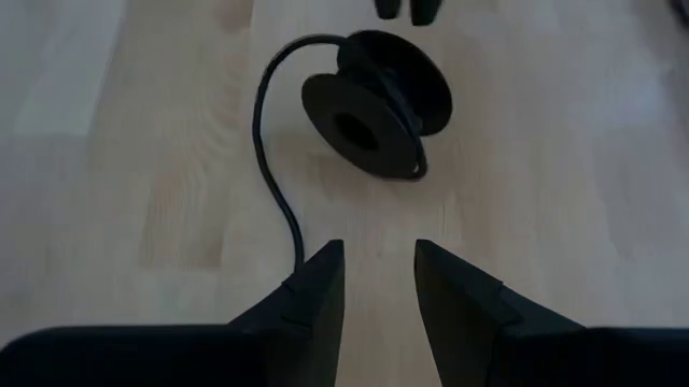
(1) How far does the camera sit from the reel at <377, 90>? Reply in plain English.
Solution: Measured from the camera, the reel at <377, 90> is 143 mm away.
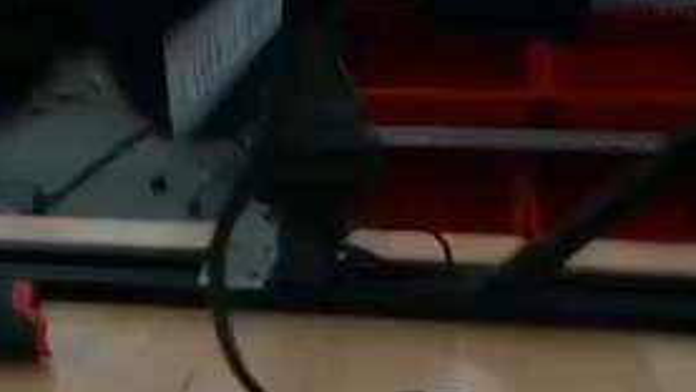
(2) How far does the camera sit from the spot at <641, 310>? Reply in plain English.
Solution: Measured from the camera, the spot at <641, 310> is 593 mm away.
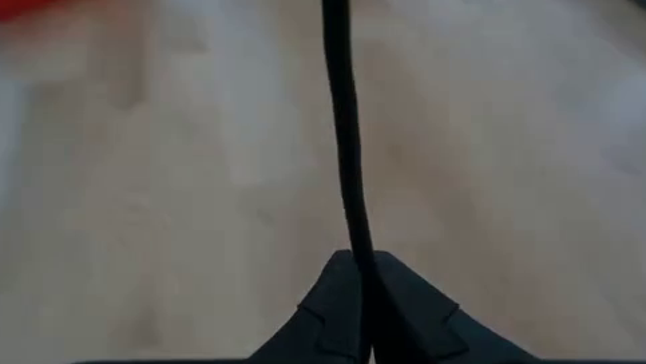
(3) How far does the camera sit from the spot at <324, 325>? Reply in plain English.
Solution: Measured from the camera, the spot at <324, 325> is 66 mm away.
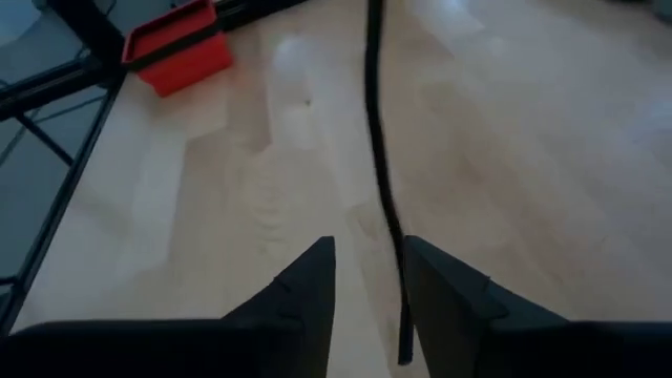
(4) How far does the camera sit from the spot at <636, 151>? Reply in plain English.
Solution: Measured from the camera, the spot at <636, 151> is 191 mm away.
